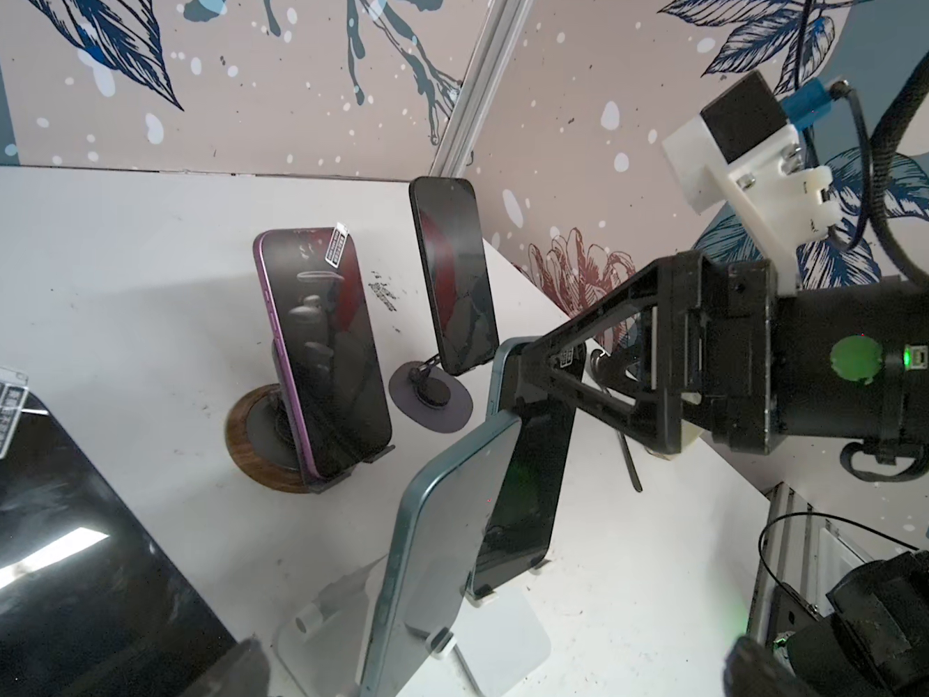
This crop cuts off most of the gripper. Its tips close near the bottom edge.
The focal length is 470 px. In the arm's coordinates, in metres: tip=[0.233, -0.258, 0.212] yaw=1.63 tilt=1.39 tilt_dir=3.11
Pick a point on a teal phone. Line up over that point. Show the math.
Teal phone: at (447, 502)
Where the gripper would land: below the image
Error right in the image: about 0.004 m
Error up in the image: about 0.070 m
Image right, in the arm's axes = (cos(yaw), sin(yaw)) = (cos(1.63), sin(1.63)) = (-0.059, 0.998)
Image up, in the arm's axes = (-sin(yaw), cos(yaw)) = (-0.998, -0.059)
Move = error right * image right + error up * image up = 0.004 * (-0.059, 0.998) + 0.070 * (-0.998, -0.059) = (-0.070, 0.000) m
Target = tip + move = (0.233, -0.258) + (-0.070, 0.000) = (0.163, -0.258) m
Length of the move = sqrt((-0.070)^2 + 0.000^2) = 0.070 m
Lined up already (within 0.02 m)? 0.070 >= 0.02, so no
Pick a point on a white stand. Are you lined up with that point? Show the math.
White stand: at (503, 645)
Where the gripper would land: below the image
Error right in the image: about 0.108 m
Error up in the image: about 0.107 m
Image right, in the arm's axes = (cos(yaw), sin(yaw)) = (cos(1.63), sin(1.63)) = (-0.059, 0.998)
Image up, in the arm's axes = (-sin(yaw), cos(yaw)) = (-0.998, -0.059)
Move = error right * image right + error up * image up = 0.108 * (-0.059, 0.998) + 0.107 * (-0.998, -0.059) = (-0.113, 0.101) m
Target = tip + move = (0.233, -0.258) + (-0.113, 0.101) = (0.120, -0.157) m
Length of the move = sqrt((-0.113)^2 + 0.101^2) = 0.152 m
Lined up (within 0.02 m)? 0.152 >= 0.02, so no
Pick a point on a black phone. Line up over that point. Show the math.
Black phone: at (442, 198)
Where the gripper would land: below the image
Error right in the image: about -0.021 m
Error up in the image: about 0.344 m
Image right, in the arm's axes = (cos(yaw), sin(yaw)) = (cos(1.63), sin(1.63)) = (-0.059, 0.998)
Image up, in the arm's axes = (-sin(yaw), cos(yaw)) = (-0.998, -0.059)
Move = error right * image right + error up * image up = -0.021 * (-0.059, 0.998) + 0.344 * (-0.998, -0.059) = (-0.342, -0.041) m
Target = tip + move = (0.233, -0.258) + (-0.342, -0.041) = (-0.109, -0.299) m
Length of the move = sqrt((-0.342)^2 + (-0.041)^2) = 0.344 m
Lined up already (within 0.02 m)? 0.344 >= 0.02, so no
